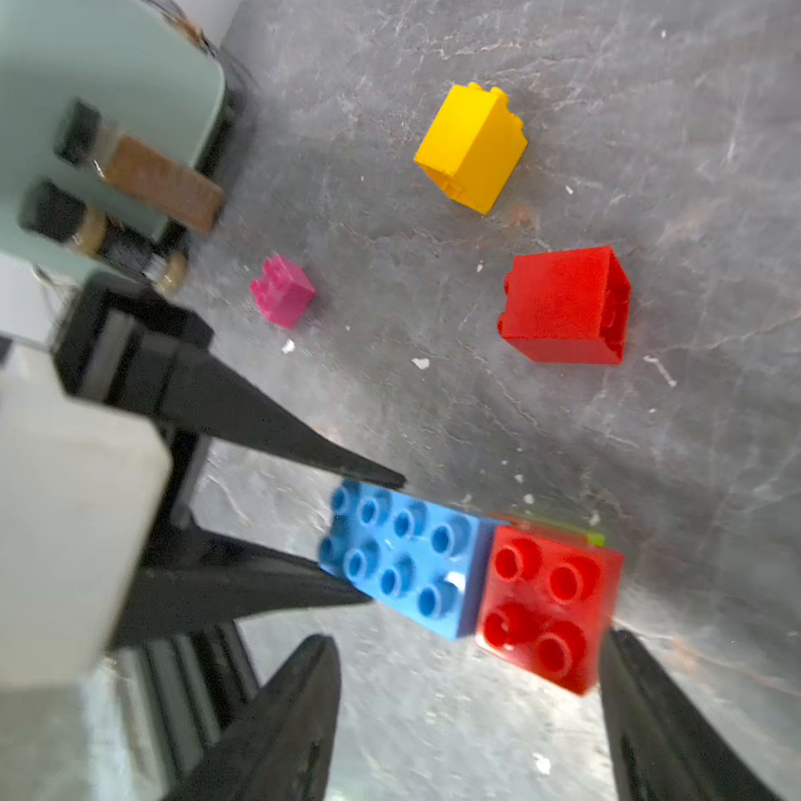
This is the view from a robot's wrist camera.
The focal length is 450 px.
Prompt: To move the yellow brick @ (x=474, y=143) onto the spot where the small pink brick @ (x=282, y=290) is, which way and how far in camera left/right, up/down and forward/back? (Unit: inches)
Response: 4.7 inches left / 1.8 inches down / 3.1 inches forward.

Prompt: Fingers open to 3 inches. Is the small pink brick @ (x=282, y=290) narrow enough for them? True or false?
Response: True.

